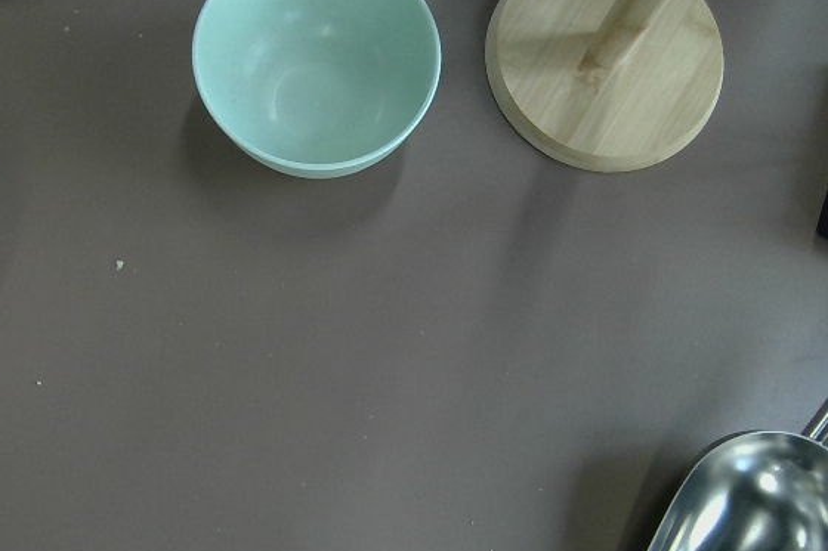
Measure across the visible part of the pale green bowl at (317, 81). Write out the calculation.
Actual span ~ 12.8 cm
Opposite edges: (197, 85), (435, 85)
Span in the image = 435 - 197 = 238 px
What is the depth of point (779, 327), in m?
0.415
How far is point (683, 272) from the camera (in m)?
0.418
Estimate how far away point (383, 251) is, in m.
0.412
